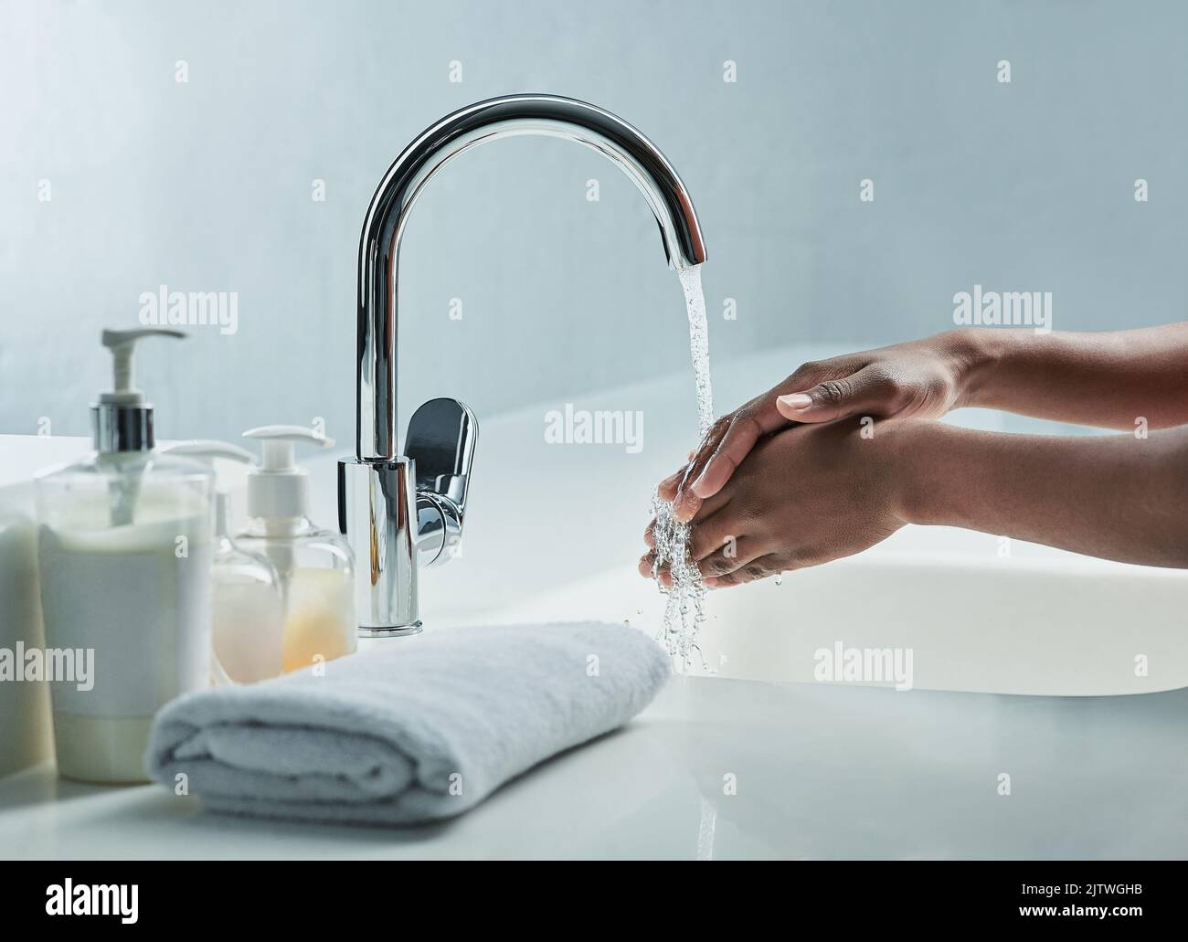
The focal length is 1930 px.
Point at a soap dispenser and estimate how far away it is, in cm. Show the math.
Position in the image: (121, 578)
Edge pixels: (111, 778), (135, 333)
Apparent size = √((135 − 111)² + (778 − 333)²) = 446 px
Real size ≈ 17.7 cm
Depth = focal length × real size / apparent size = 1930 × 17.7 / 446 = 76.6 cm
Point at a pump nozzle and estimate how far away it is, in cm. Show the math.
Position in the image: (123, 398)
Edge pixels: (115, 452), (133, 331)
Apparent size = √((133 − 115)² + (452 − 331)²) = 122 px
Real size ≈ 4.9 cm
Depth = focal length × real size / apparent size = 1930 × 4.9 / 122 = 77.5 cm
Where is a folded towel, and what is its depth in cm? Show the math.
Position in the image: (405, 723)
Edge pixels: (149, 772), (669, 669)
Apparent size = √((669 − 149)² + (772 − 669)²) = 530 px
Real size ≈ 20.6 cm
Depth = focal length × real size / apparent size = 1930 × 20.6 / 530 = 75.0 cm
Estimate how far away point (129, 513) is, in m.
0.76
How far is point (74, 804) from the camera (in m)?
0.77
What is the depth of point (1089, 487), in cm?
91.7
